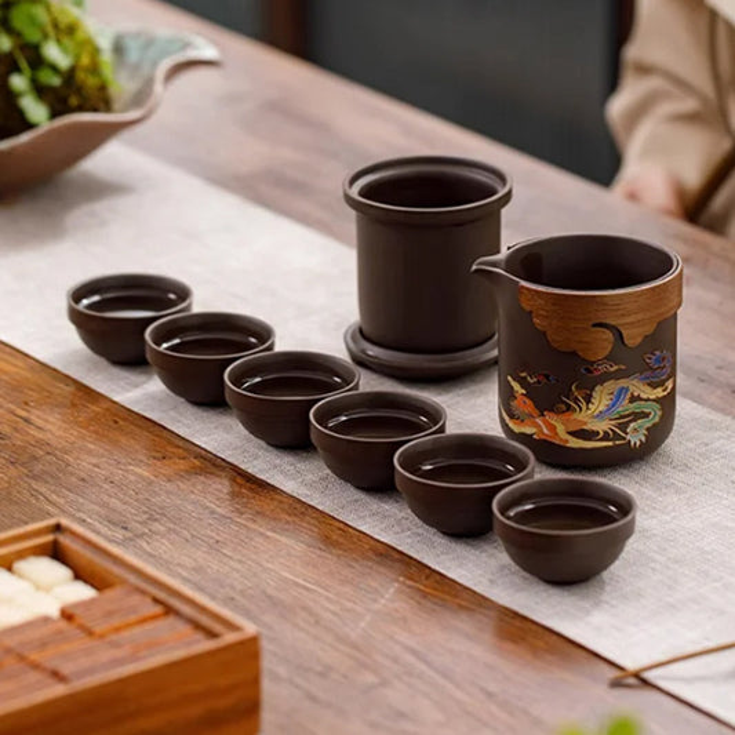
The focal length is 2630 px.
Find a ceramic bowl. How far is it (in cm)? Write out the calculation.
Position in the image: (564, 526)
Edges: (495, 527), (635, 526)
Apparent size = √((635 - 495)² + (527 - 526)²) = 140 px
Actual size ≈ 6.0 cm
Depth = focal length · actual size / apparent size = 2630 · 6.0 / 140 = 112.7 cm
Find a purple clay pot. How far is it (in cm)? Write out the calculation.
Position in the image: (586, 345)
Edges: (581, 235), (595, 466)
Apparent size = √((595 - 581)² + (466 - 235)²) = 231 px
Actual size ≈ 10.8 cm
Depth = focal length · actual size / apparent size = 2630 · 10.8 / 231 = 123.0 cm
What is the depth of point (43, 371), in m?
1.38
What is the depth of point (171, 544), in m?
1.18
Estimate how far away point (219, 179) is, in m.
1.67
